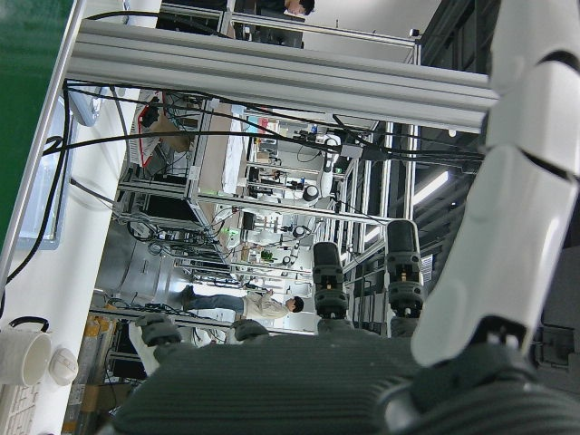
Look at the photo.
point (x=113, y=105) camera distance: 104 cm.
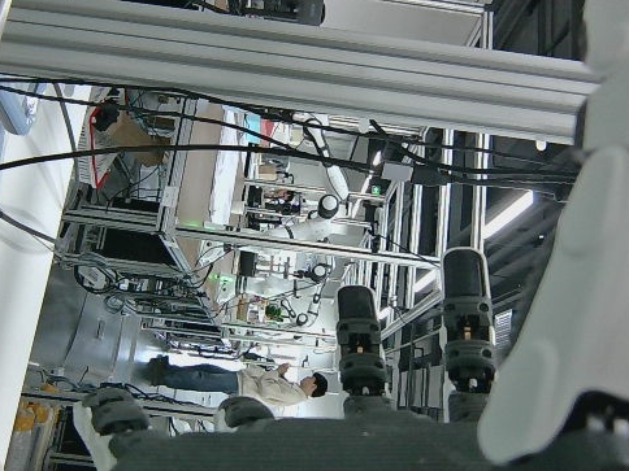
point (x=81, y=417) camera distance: 20 cm.
